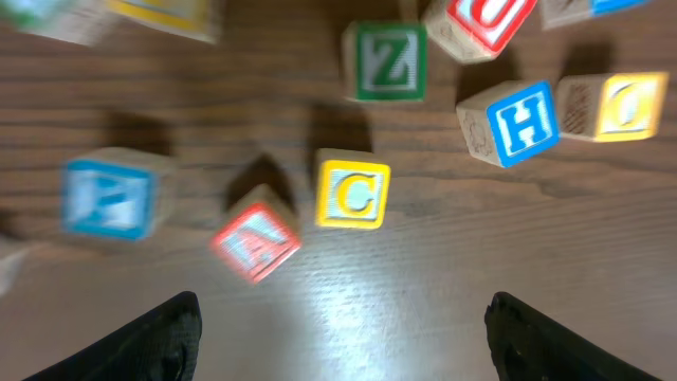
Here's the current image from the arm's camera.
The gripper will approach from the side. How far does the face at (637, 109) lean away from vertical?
88°
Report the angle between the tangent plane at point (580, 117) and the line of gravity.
3°
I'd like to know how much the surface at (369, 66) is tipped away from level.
4°
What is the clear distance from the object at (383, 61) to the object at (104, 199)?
85 millimetres
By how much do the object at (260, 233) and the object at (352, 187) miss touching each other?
9 millimetres
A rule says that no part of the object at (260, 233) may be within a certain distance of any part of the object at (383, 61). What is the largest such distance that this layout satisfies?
55 millimetres
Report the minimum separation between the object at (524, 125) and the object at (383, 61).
30 millimetres
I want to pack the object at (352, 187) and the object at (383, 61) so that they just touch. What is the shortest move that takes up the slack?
24 millimetres
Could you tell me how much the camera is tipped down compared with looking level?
73°
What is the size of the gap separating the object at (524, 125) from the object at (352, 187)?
48 millimetres
